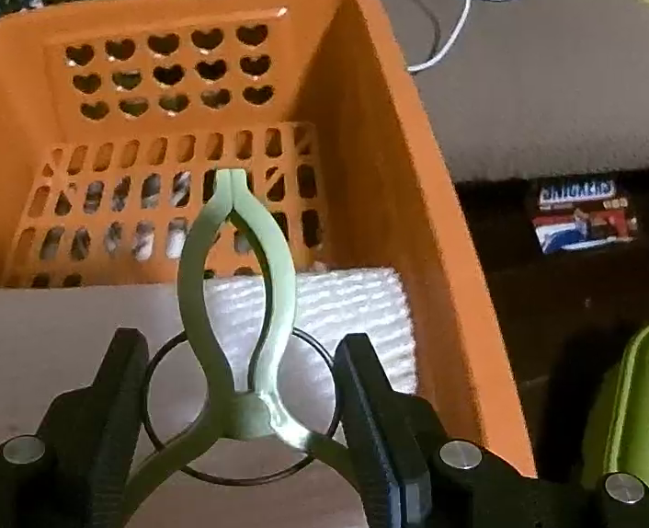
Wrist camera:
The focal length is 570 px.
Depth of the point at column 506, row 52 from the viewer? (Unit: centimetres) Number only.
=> 51.7
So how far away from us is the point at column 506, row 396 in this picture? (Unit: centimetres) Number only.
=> 14.1
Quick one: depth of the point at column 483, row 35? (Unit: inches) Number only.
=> 20.5
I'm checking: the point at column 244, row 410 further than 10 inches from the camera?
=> No
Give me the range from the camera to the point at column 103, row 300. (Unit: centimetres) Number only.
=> 17.6
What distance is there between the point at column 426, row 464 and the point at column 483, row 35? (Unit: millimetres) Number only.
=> 526
